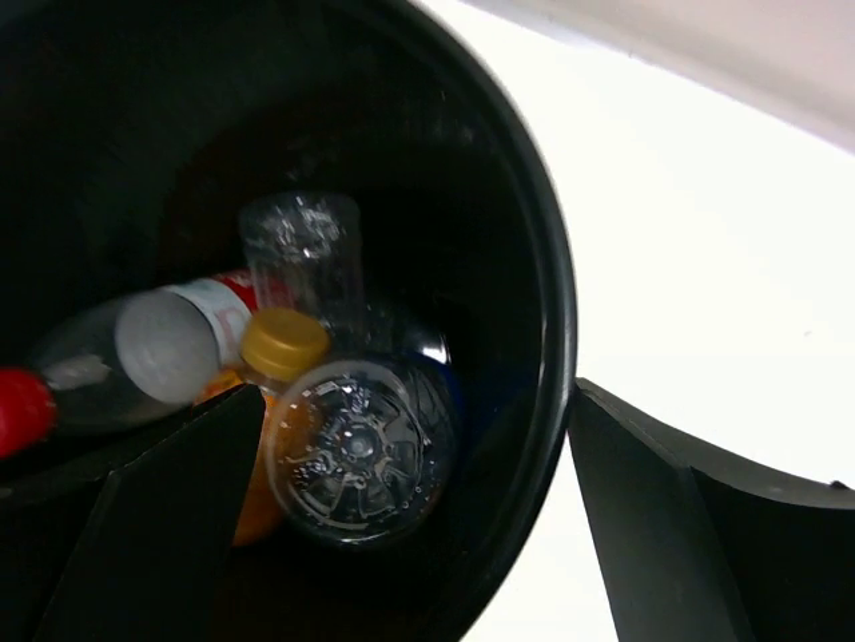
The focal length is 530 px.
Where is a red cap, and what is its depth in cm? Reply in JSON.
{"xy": [28, 408], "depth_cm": 19.3}
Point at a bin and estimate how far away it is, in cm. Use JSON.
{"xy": [155, 114], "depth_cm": 22.4}
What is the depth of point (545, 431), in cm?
13.7
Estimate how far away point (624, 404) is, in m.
0.119
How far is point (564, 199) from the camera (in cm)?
42.5
